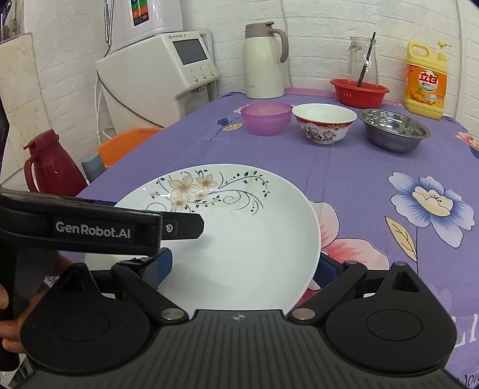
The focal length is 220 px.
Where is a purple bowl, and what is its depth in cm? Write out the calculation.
Location: (266, 118)
Opposite edges: (242, 118), (291, 118)
Apparent size = 291 − 242 = 49 px
Physical size ≈ 8.7 cm
Depth = focal length × physical size ÷ apparent size = 220 × 8.7 ÷ 49 = 39.1 cm
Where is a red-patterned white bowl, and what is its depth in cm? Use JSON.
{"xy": [325, 123], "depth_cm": 29.8}
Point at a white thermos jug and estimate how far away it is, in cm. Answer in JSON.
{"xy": [265, 60], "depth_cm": 58.4}
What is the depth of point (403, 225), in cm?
18.7
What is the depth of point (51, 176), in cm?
35.6
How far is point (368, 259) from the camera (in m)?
0.167
